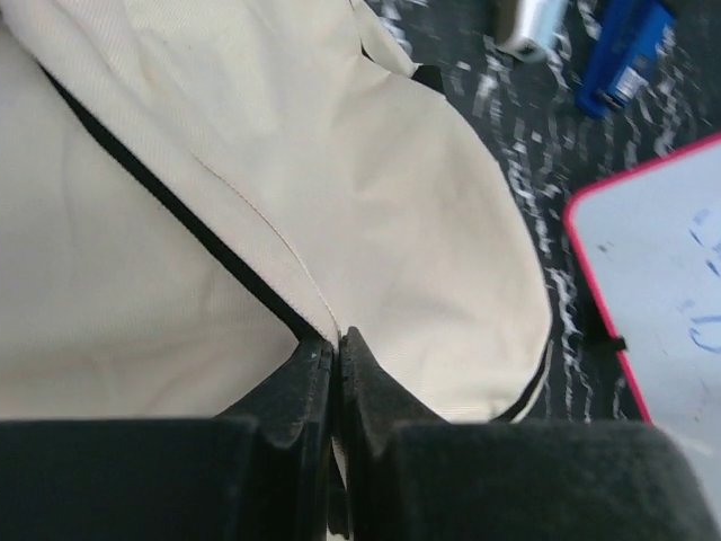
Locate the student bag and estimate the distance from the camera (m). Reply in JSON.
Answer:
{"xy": [100, 249], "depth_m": 0.218}

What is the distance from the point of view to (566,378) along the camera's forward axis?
44.8 cm

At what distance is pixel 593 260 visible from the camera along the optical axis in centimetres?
41.4

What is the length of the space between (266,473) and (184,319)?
0.194m

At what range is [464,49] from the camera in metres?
0.380

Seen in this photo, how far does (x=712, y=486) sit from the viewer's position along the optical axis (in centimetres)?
44.7

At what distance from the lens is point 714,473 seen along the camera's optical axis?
1.459 feet

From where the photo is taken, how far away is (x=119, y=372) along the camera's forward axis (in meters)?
0.222

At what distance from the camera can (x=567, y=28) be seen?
1.400 feet

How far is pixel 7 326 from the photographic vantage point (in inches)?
8.29

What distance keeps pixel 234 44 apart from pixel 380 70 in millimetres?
84

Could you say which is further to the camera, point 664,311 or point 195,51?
point 664,311

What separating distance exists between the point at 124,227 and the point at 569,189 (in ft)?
1.211

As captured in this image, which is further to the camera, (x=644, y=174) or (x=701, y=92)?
(x=701, y=92)

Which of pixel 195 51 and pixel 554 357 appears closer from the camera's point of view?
pixel 195 51

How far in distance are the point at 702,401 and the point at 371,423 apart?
471 mm

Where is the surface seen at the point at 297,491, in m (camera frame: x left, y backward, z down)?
(0.007, -0.052, 0.024)

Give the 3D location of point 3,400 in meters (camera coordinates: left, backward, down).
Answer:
(0.163, -0.215, 0.060)
